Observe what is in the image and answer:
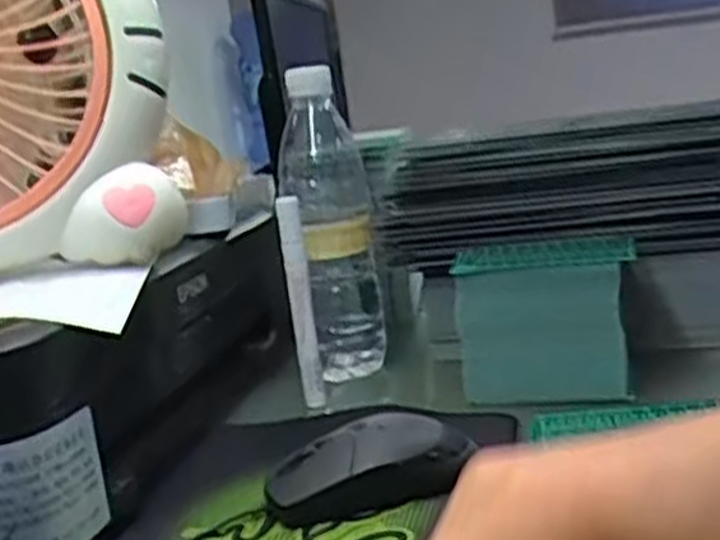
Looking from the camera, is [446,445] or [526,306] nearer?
[446,445]

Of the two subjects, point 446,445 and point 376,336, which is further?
point 376,336

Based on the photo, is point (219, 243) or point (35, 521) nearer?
point (35, 521)

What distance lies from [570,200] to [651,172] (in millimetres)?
58

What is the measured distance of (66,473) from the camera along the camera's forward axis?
1.399ft

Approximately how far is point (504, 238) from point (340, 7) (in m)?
1.538

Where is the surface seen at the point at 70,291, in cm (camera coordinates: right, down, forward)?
(-15.2, 1.1, 48.6)

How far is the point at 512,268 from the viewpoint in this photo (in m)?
0.582

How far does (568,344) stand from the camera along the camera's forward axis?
1.874ft

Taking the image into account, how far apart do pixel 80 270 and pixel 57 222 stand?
3.2cm

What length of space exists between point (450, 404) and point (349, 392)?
0.088m

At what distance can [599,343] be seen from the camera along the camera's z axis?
22.29 inches

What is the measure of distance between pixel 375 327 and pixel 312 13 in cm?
87.3

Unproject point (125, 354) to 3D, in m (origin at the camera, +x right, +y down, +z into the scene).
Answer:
(-0.156, 0.056, 0.611)

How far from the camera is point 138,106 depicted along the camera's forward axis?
0.515 metres

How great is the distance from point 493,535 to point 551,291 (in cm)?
39.9

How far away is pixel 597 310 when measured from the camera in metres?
0.561

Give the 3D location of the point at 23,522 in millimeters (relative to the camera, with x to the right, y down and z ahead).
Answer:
(-149, 112, 409)

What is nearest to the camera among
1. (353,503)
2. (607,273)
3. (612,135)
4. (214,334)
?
(353,503)

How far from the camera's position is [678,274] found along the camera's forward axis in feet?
2.077

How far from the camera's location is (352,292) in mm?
666

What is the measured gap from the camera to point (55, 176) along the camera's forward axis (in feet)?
1.624

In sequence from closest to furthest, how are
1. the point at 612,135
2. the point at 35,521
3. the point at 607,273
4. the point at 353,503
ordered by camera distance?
the point at 35,521
the point at 353,503
the point at 607,273
the point at 612,135
